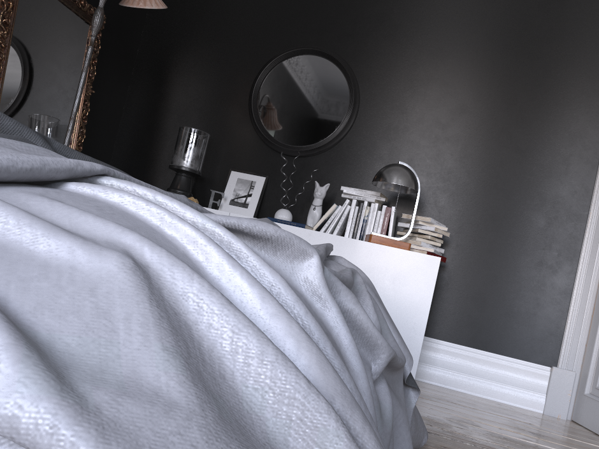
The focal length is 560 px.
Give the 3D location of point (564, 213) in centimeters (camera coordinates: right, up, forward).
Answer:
(192, 8, 407)

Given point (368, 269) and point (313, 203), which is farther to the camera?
point (313, 203)

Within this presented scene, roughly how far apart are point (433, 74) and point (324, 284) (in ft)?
11.6

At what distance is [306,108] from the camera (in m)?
4.59

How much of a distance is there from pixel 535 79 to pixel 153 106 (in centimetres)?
312

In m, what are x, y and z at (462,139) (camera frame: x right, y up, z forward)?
(1.24, 0.65, 4.30)

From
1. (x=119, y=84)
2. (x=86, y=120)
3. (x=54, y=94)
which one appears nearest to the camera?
(x=54, y=94)

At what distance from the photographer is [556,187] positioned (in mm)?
4099

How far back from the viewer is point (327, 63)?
4599 millimetres

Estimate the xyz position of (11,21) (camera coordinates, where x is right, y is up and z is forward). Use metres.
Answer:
(-1.79, 1.26, 3.58)

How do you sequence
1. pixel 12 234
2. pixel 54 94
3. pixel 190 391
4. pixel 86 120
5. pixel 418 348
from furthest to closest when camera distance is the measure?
pixel 86 120
pixel 54 94
pixel 418 348
pixel 12 234
pixel 190 391

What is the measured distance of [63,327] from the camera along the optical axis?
530mm

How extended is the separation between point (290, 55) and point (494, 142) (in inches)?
69.9

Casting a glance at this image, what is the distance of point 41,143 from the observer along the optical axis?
1126 mm

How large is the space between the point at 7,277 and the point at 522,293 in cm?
402

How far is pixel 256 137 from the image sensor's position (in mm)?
4699

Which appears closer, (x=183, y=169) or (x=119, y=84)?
(x=183, y=169)

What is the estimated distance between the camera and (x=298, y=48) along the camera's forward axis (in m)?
4.66

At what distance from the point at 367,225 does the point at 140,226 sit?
3.36 meters

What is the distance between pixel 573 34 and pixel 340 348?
12.9 ft

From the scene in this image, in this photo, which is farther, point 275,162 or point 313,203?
point 275,162

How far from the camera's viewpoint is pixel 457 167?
14.1 feet

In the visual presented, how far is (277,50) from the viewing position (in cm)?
475
